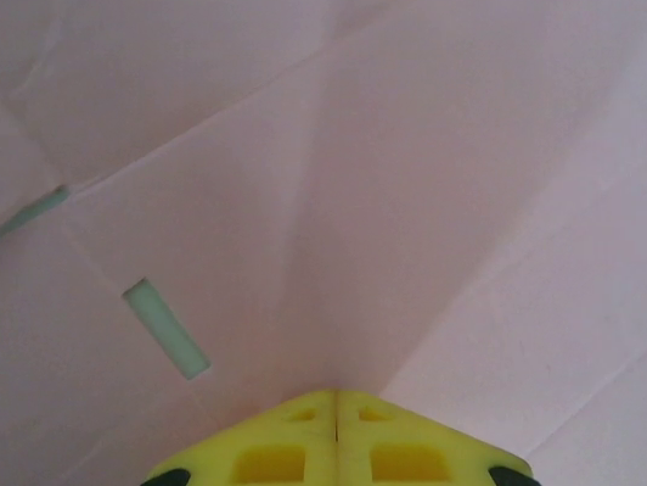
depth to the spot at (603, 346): 11.5 cm
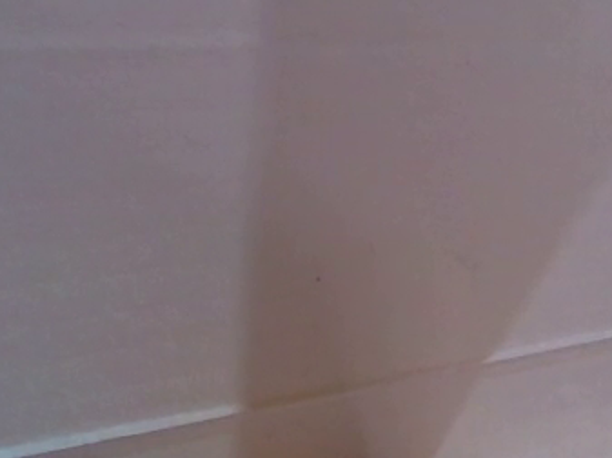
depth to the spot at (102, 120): 7.7 cm
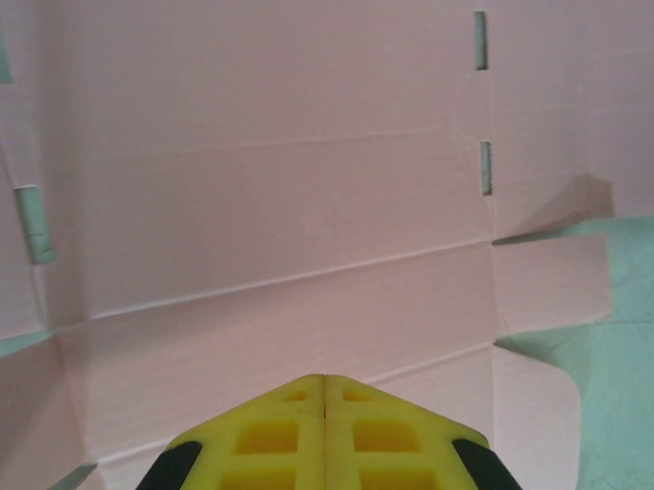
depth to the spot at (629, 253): 18.6 cm
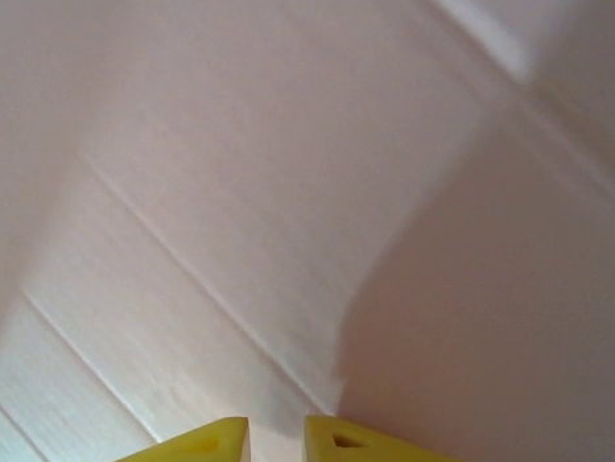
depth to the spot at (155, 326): 10.4 cm
